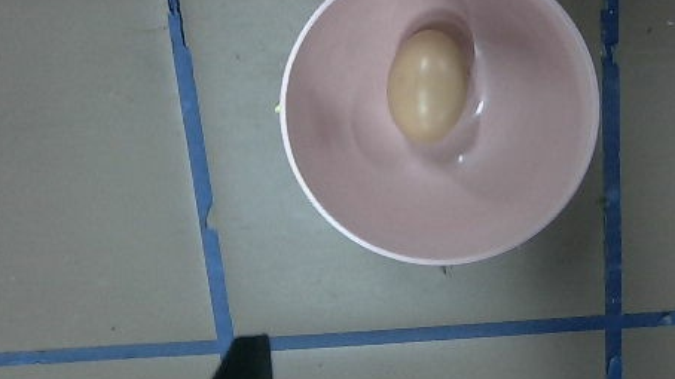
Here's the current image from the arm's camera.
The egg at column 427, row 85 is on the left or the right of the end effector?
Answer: left
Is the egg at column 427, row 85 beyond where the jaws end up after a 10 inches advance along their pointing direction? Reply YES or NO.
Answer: NO
